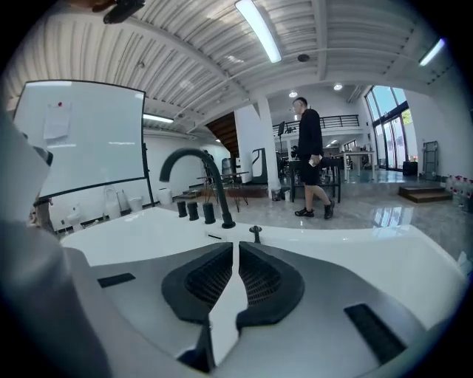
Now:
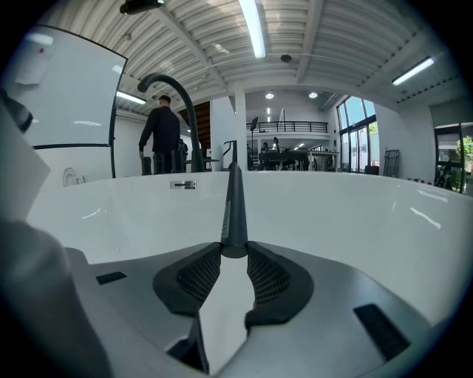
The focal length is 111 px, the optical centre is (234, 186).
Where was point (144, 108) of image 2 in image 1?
[172, 125]
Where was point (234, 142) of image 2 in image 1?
[262, 149]
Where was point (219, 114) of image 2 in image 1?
[244, 123]
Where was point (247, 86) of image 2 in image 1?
[268, 92]
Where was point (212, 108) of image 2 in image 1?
[237, 117]
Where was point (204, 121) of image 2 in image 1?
[231, 131]
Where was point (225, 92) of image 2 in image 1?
[247, 101]
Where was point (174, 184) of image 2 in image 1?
[210, 234]
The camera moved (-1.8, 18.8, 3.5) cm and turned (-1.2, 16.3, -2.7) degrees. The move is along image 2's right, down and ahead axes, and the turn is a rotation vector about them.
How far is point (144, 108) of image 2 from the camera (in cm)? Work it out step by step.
Same point in image 1: (172, 125)
Lens distortion: too large to triangulate
Estimated depth ≈ 275.2 cm
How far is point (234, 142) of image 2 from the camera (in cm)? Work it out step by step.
Same point in image 1: (262, 149)
Lens distortion: small
With the camera's turn undone = (262, 149) rotated by (1.2, -16.3, 2.7) degrees = (232, 148)
Disparity in y = 148 − 142 = 6 px, too small to triangulate
Estimated depth ≈ 309.1 cm
